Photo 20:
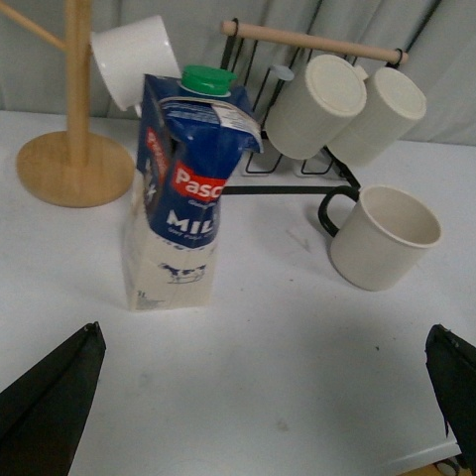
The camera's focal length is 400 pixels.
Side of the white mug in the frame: right.
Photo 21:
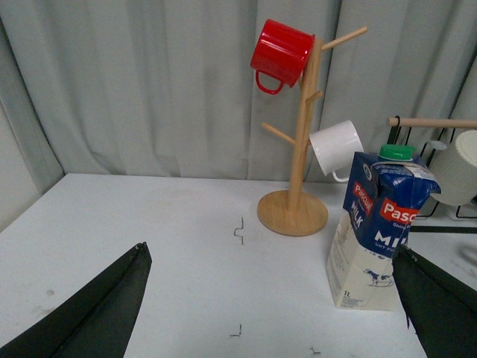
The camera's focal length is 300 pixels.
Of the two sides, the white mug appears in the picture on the right.
